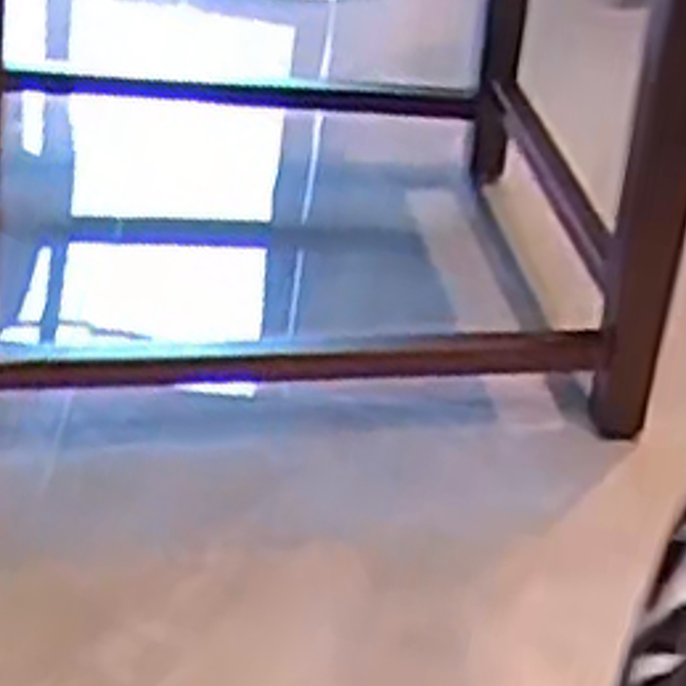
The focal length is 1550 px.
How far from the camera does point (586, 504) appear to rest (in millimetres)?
1111

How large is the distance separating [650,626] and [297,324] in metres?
1.156

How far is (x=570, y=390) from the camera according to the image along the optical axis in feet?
4.011

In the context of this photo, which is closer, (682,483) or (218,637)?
(218,637)

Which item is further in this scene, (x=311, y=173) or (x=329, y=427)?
(x=311, y=173)

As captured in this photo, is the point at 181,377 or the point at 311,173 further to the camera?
the point at 311,173

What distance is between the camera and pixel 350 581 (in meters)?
1.062

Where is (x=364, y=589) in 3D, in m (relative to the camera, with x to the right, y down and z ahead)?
(0.014, 0.165, 1.051)

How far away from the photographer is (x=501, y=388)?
1225 millimetres

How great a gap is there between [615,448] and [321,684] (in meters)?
0.335

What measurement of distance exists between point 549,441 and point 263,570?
276 mm

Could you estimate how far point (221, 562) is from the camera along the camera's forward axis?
105.9cm

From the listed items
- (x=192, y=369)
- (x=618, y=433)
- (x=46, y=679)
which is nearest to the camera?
(x=46, y=679)

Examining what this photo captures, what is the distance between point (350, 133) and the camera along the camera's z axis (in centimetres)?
149.5

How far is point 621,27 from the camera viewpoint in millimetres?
2146

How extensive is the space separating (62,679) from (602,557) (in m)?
0.371

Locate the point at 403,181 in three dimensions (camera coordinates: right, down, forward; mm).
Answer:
(59, -158, 1514)

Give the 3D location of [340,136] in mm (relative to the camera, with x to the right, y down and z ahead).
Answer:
(-3, -200, 1496)

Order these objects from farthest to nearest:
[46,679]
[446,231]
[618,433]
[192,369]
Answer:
1. [446,231]
2. [618,433]
3. [192,369]
4. [46,679]

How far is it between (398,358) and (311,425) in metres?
0.127

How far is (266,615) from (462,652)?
0.423ft

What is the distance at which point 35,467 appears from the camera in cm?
111.5

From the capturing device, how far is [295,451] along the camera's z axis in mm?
1176
